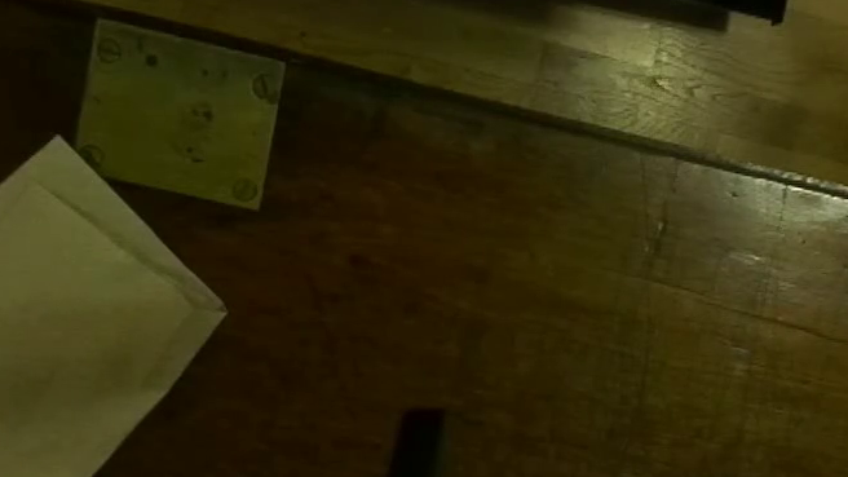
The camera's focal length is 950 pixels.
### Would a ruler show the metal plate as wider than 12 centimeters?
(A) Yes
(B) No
B

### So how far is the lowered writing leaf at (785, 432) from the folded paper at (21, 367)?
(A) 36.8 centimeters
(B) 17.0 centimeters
A

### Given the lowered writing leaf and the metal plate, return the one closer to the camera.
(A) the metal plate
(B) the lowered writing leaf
A

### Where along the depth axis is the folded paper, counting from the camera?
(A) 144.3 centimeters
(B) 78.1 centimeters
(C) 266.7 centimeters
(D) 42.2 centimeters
D

